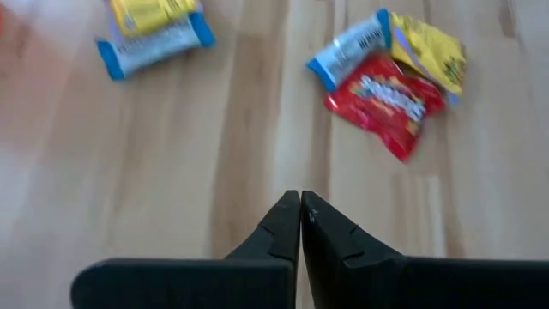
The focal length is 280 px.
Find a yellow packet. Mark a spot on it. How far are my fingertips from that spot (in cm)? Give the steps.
Where the fingertips would meet: at (302, 205), depth ≈ 11.0 cm
Yellow packet: at (425, 48), depth ≈ 22.0 cm
Ahead = object depth - fingertip depth = 22.0 - 11.0 = 11.0 cm
Right of the fingertips ≈ 11.0 cm
Down from the fingertips ≈ -10.6 cm
Straight-line distance = √(ahead² + right² + down²) = √(11.0² + 11.0² + (-10.6)²) = 18.8 cm
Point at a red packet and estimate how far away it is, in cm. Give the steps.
Location: (383, 99)
Edge pixels: (351, 75), (421, 125)
Apparent size = √((421 - 351)² + (125 - 75)²) = 86 px
Real size ≈ 7.0 cm
Distance from the camera = focal length × real size / apparent size = 280 × 7.0 / 86 = 22.8 cm
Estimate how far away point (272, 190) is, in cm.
21.0
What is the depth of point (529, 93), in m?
0.247
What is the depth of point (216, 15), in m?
0.255
